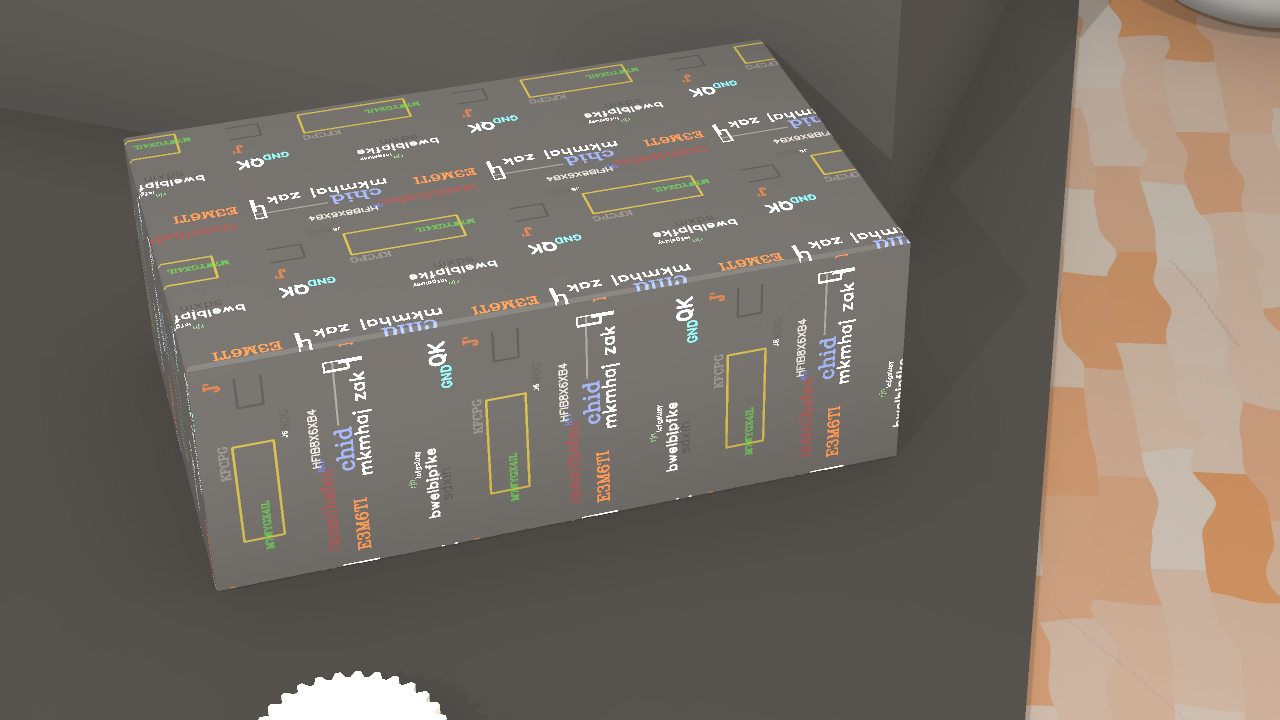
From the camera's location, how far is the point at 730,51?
2.074ft

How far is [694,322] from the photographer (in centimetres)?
55.4

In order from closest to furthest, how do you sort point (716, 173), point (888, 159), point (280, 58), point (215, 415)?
point (215, 415) < point (716, 173) < point (888, 159) < point (280, 58)

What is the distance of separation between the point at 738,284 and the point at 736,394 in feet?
0.101

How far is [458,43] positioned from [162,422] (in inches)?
5.40

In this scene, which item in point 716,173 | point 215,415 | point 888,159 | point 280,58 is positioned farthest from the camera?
point 280,58

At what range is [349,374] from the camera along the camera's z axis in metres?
0.534

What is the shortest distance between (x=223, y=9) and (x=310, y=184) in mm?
129

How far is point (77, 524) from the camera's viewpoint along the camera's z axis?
0.578m

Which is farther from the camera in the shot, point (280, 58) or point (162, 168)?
point (280, 58)

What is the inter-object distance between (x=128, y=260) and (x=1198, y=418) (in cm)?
28.7

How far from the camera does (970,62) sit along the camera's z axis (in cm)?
74.1

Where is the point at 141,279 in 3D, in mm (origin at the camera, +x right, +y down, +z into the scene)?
(-134, -22, 662)

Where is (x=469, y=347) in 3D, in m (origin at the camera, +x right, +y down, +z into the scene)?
(-0.037, -0.003, 0.540)

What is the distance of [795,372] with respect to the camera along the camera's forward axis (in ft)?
1.874

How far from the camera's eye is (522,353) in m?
0.545

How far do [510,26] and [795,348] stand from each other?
0.147 m

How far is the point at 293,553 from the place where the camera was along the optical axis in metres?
0.557

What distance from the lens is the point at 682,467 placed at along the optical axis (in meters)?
0.577

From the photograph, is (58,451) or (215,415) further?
(58,451)

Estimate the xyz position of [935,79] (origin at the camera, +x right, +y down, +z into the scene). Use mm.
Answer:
(83, -78, 688)

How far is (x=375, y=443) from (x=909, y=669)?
12.8 cm
